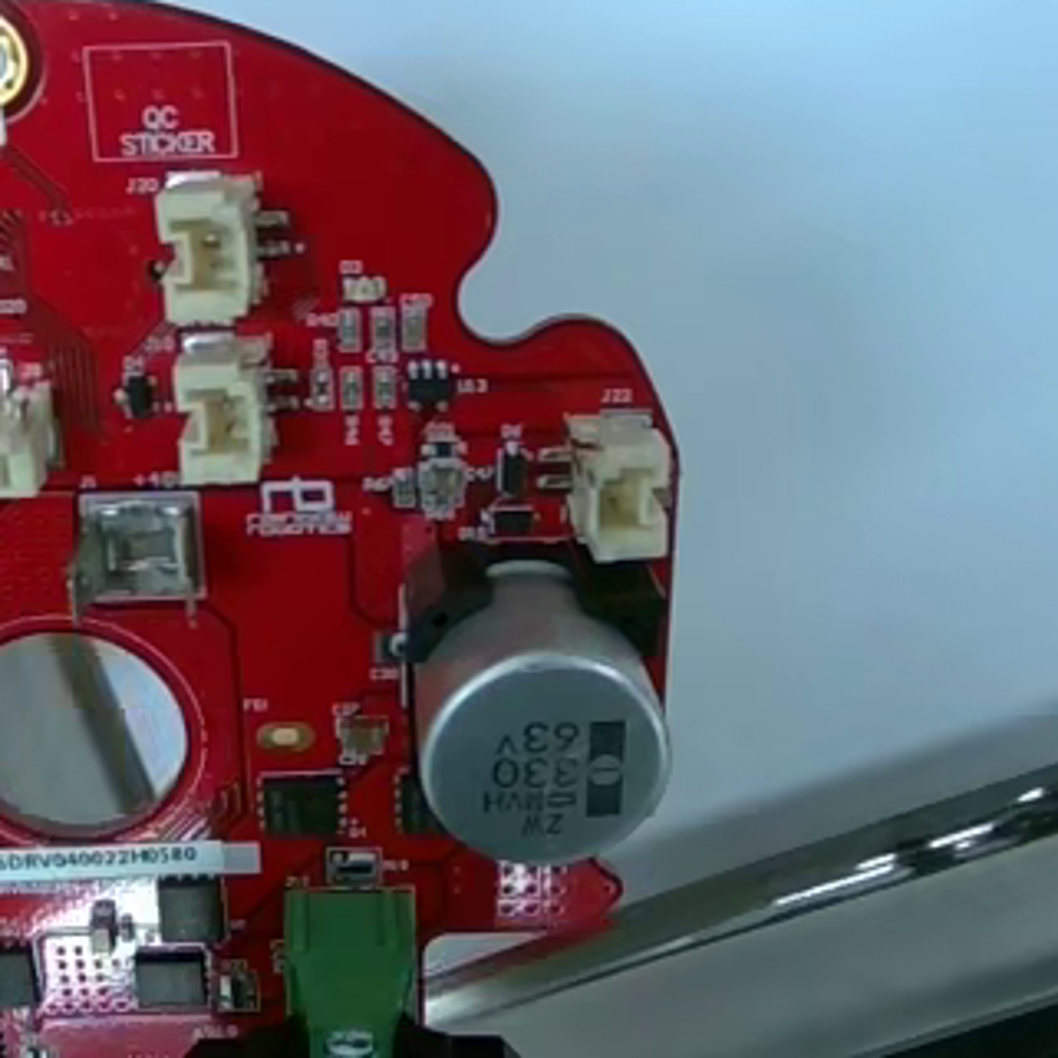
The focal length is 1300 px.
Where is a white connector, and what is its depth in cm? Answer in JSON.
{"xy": [209, 229], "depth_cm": 9.5}
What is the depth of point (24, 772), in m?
0.17
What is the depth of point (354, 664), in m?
0.11
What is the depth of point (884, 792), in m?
0.20
